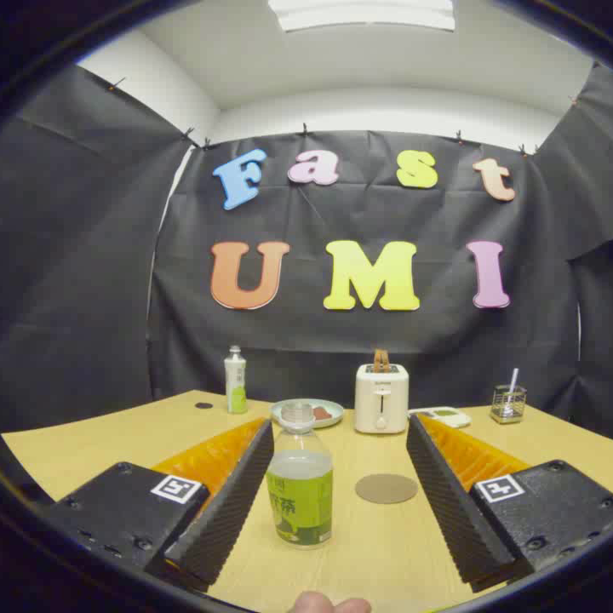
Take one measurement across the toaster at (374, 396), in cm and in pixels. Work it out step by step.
True size ≈ 12.2 cm
Edge pixels: (355, 396), (408, 396)
Apparent size = 408 − 355 = 53 px
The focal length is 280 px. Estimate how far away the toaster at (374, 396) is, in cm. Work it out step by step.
Distance from the camera = focal length × true size ÷ apparent size = 280 × 12.2 ÷ 53 = 64.5 cm
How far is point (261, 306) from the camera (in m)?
0.982
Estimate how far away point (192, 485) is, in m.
0.061
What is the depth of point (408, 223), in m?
1.009
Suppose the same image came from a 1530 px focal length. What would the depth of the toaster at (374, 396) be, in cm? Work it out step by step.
Distance from the camera = focal length × true size ÷ apparent size = 1530 × 12.2 ÷ 53 = 352.2 cm
